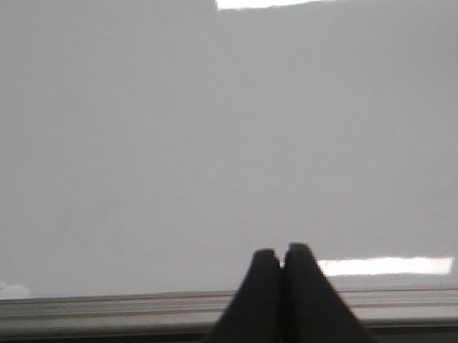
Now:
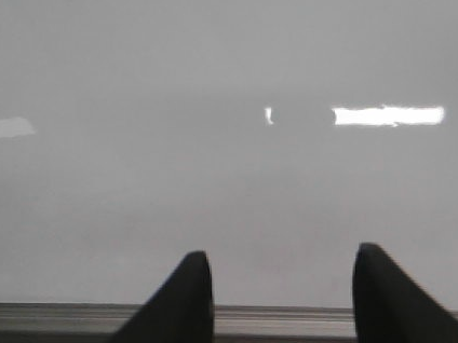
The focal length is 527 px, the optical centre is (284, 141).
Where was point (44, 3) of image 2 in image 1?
[45, 0]
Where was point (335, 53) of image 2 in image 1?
[315, 28]
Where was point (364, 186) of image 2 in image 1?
[352, 152]
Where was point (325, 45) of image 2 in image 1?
[306, 22]
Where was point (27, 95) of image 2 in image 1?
[19, 82]
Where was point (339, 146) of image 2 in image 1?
[325, 113]
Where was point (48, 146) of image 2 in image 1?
[33, 129]
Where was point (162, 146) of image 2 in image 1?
[147, 123]
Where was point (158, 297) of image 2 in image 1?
on the gripper
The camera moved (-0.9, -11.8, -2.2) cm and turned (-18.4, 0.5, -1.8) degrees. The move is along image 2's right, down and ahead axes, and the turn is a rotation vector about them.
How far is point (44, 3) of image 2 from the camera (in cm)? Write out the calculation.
Same point in image 1: (45, 0)
Lens distortion: small
Corrected for the turn = (45, 0) rotated by (18.4, -0.5, 1.8) degrees = (9, -217)
Shift in y = -217 − 3 = -220 px
Pixels from centre = -217 − 141 = -358 px
Depth = (focal length × move down − pixels from centre × move ahead) ÷ shift = (527 × (-11.8) − (-358) × (-2.2)) ÷ (-220) = (-6218.6 − 787.6) ÷ (-220) = -7006.2 ÷ (-220) = 31.8 cm
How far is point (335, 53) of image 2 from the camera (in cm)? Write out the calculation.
Same point in image 1: (315, 28)
Lens distortion: small
Corrected for the turn = (315, 28) rotated by (18.4, -0.5, 1.8) degrees = (321, -168)
Shift in y = -168 − 53 = -221 px
Pixels from centre = -168 − 141 = -309 px
Depth = (focal length × move down − pixels from centre × move ahead) ÷ shift = (527 × (-11.8) − (-309) × (-2.2)) ÷ (-221) = (-6218.6 − 679.8) ÷ (-221) = -6898.4 ÷ (-221) = 31.2 cm
